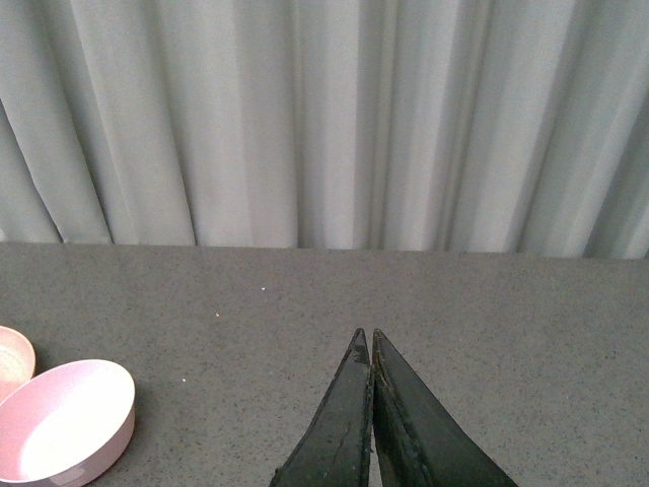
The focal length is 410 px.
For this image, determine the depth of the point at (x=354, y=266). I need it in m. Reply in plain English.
From the lens, the point at (x=354, y=266) is about 0.642 meters away.
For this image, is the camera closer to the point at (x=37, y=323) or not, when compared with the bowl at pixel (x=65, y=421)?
Nope.
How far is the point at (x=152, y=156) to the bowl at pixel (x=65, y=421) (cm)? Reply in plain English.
The direct distance between the point at (x=152, y=156) and the bowl at pixel (x=65, y=421) works out to 36.4 centimeters.
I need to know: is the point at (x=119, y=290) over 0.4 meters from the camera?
Yep.
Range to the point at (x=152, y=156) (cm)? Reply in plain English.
From where the picture was taken, the point at (x=152, y=156) is about 59.2 centimeters away.
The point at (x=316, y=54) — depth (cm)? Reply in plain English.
Relative to the camera, the point at (x=316, y=54) sits at a depth of 54.1 centimeters.
